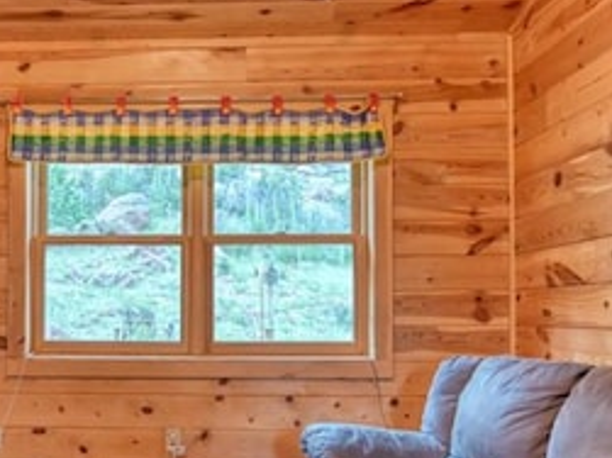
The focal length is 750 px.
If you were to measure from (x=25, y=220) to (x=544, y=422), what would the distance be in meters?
2.35

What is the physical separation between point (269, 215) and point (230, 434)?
1064 millimetres

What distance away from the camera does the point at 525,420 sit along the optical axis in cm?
258

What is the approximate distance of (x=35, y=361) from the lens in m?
3.35

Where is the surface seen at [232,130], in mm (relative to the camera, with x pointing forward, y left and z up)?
(3546, 357, 446)

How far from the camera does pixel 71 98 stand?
139 inches

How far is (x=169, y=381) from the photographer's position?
343cm

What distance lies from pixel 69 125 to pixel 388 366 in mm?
1864

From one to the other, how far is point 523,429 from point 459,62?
1.88m

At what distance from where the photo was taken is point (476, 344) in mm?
3697

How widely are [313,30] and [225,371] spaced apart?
1.63 m

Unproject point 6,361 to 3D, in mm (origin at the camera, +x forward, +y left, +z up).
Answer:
(3339, 1420, -626)

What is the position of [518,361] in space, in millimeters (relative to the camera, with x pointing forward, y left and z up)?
(2818, -715, -478)

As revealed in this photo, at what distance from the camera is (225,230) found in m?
3.65

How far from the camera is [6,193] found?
3.44 metres

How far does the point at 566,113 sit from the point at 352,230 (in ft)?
3.29

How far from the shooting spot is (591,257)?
3.13m

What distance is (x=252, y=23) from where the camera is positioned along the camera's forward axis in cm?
359
